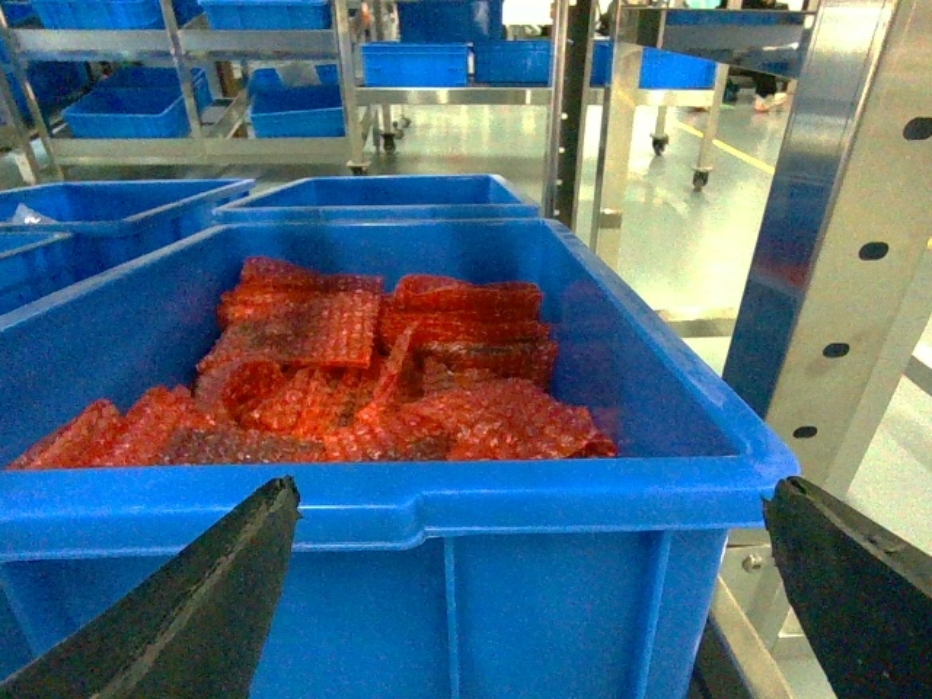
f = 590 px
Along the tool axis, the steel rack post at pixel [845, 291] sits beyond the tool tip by 6.6 inches.
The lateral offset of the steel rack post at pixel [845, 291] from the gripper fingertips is 6.0 inches right.
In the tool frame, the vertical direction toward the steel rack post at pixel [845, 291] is down.
